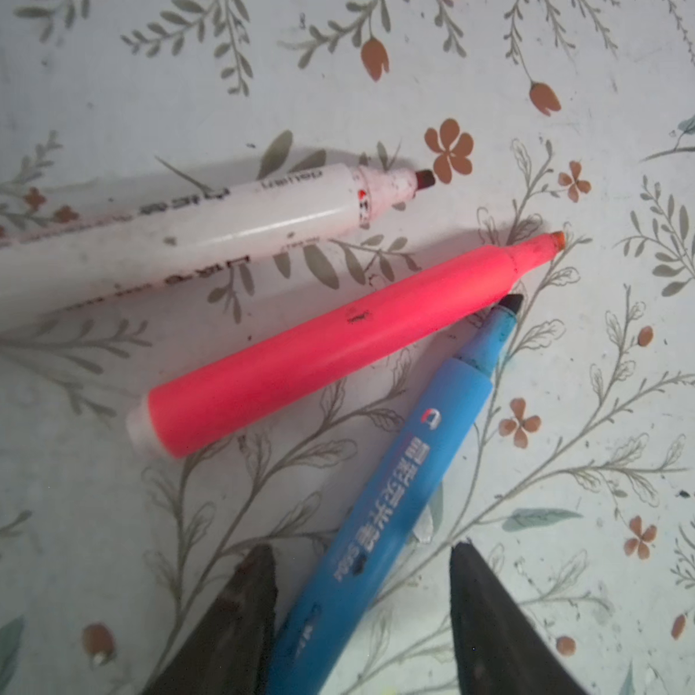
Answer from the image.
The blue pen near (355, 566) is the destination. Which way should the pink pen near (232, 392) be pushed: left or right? right
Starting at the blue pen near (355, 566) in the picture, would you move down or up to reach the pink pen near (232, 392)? up
